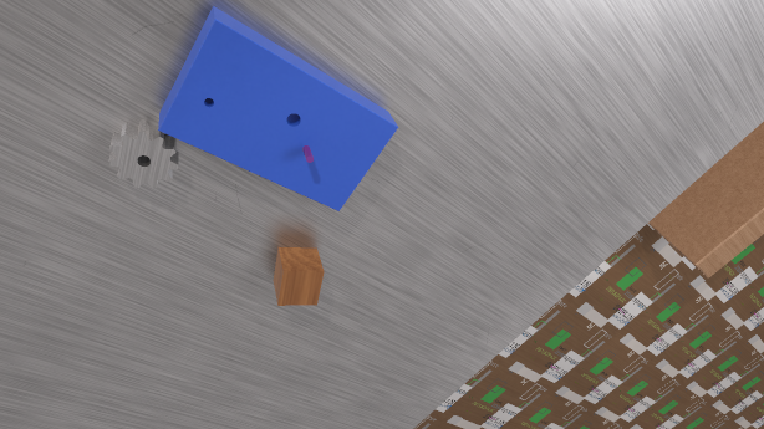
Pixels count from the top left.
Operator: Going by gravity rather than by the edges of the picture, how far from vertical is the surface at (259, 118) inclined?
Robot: 90°
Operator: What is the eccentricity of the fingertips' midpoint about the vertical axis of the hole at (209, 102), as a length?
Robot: 0.03 meters
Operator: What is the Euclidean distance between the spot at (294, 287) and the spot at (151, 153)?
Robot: 0.13 meters
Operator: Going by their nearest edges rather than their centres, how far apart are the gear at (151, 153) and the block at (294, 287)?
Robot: 0.10 meters
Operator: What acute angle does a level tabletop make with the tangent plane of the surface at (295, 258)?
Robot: 90°
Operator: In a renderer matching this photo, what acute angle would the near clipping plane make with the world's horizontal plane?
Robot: 37°
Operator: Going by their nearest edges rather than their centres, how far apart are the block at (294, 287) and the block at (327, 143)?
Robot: 0.05 meters
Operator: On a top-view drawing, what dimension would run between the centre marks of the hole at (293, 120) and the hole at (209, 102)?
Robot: 0.05 meters
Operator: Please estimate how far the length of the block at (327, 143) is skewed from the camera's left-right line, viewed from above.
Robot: 36°
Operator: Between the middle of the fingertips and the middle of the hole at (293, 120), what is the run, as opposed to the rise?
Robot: 0.02 meters
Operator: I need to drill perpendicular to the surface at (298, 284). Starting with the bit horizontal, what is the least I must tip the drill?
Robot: 90°
